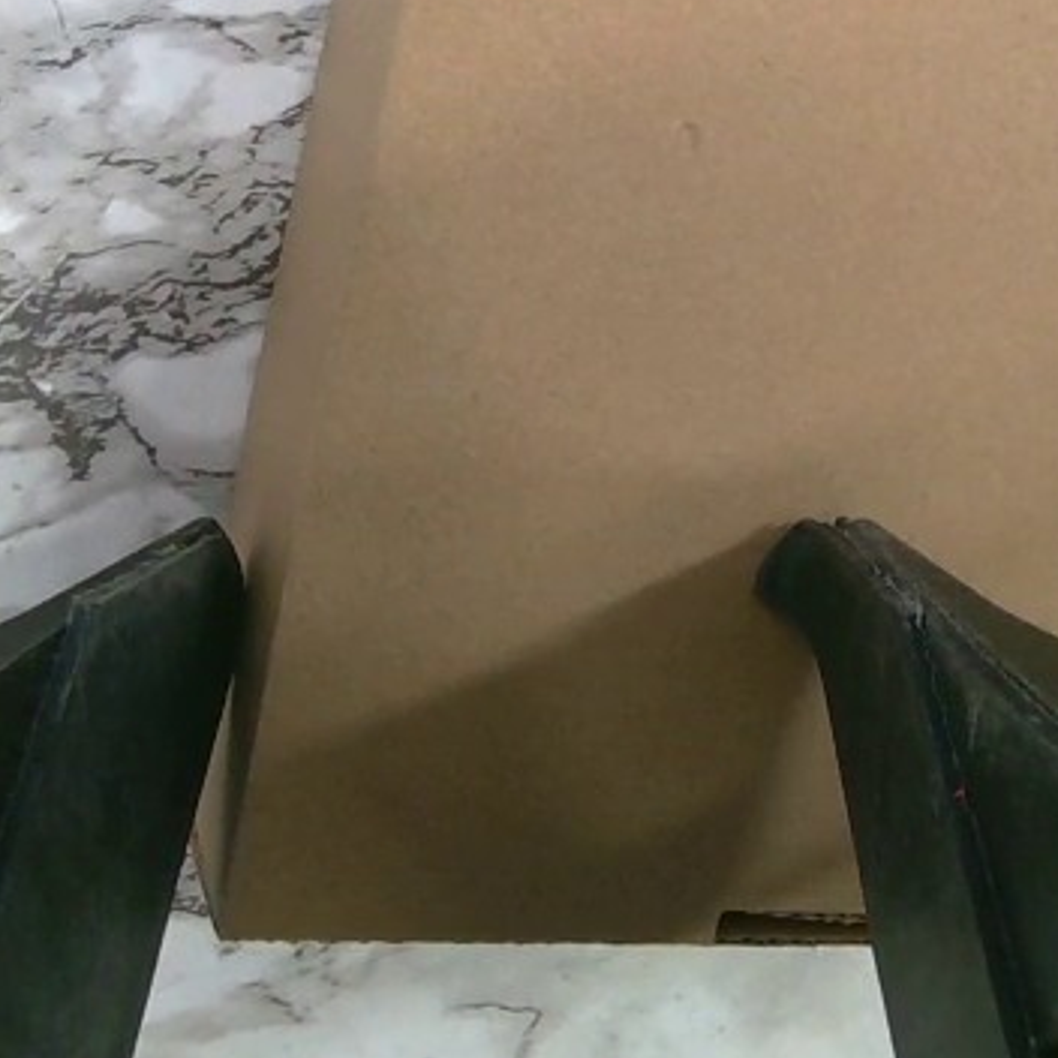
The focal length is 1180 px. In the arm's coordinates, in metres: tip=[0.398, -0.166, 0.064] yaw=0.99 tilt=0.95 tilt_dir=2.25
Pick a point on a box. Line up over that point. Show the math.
Box: pixel (903, 208)
Where the gripper would land: (525, 546)
Gap right in the image: about 0.045 m
Gap up in the image: about 0.043 m
Image right, in the arm's axes = (cos(yaw), sin(yaw)) = (cos(0.99), sin(0.99)) = (0.549, 0.836)
Image up, in the arm's axes = (-sin(yaw), cos(yaw)) = (-0.836, 0.549)
Move = gap right * image right + gap up * image up = 0.045 * (0.549, 0.836) + 0.043 * (-0.836, 0.549) = (-0.011, 0.061) m
Target = tip + move = (0.398, -0.166) + (-0.011, 0.061) = (0.387, -0.105) m
Length of the move = sqrt((-0.011)^2 + 0.061^2) = 0.062 m
Already lined up (within 0.02 m)? 0.062 >= 0.02, so no
